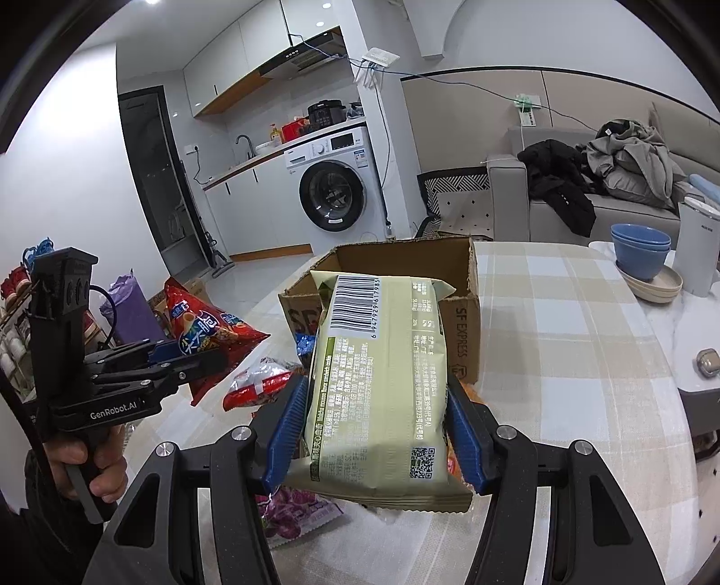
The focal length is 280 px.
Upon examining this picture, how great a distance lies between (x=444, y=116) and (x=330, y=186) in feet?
4.063

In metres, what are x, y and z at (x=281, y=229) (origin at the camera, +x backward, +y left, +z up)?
(-2.434, 0.857, 0.783)

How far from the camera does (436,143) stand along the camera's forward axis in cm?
213.2

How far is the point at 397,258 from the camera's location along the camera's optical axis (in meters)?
0.402

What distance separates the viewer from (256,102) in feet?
7.407

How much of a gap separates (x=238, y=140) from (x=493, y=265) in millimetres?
3478

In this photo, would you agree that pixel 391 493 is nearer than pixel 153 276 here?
Yes

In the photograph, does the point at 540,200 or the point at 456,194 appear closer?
the point at 540,200

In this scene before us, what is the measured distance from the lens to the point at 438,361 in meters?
0.111

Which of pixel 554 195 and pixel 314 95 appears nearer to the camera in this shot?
pixel 554 195

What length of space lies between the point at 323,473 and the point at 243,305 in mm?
2097

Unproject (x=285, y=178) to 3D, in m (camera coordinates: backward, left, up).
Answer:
(-2.084, 0.749, 1.149)

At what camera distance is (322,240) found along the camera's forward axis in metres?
2.262

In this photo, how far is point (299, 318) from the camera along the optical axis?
0.303 metres

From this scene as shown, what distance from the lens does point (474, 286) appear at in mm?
244

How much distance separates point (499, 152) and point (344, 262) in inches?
92.19

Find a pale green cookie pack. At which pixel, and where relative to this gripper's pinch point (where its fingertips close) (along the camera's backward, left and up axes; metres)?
(383, 383), offset (0.026, -0.003, 0.009)

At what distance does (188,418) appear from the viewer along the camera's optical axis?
0.316 metres
